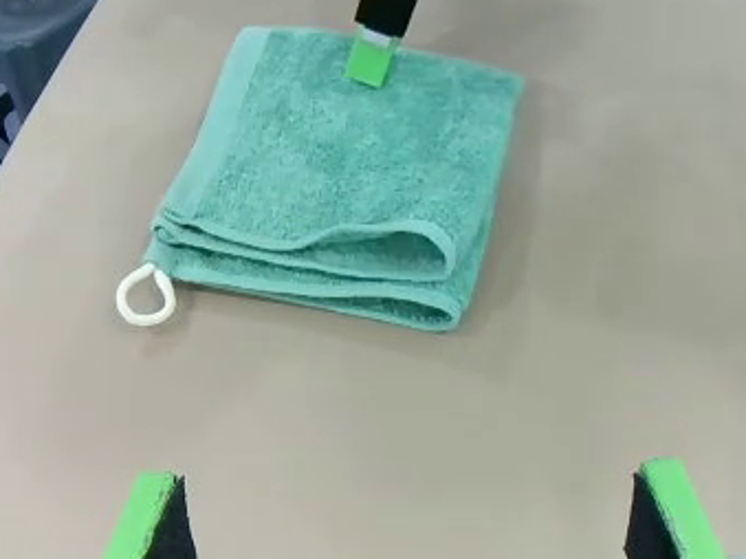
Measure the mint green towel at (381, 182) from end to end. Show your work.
Actual span ≈ 17.0 cm
Edge pixels: (196, 143), (491, 206)
Span in pixels = sqrt((491 - 196)^2 + (206 - 143)^2) = 302 px
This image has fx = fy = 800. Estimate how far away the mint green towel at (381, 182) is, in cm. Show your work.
Depth = focal length * actual span / span in pixels = 800 * 17.0 / 302 = 45.0 cm
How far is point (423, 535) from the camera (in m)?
0.323
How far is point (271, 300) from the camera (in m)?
0.388
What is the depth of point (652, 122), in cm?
47.0
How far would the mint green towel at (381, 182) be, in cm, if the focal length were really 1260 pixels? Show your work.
Depth = focal length * actual span / span in pixels = 1260 * 17.0 / 302 = 70.9 cm
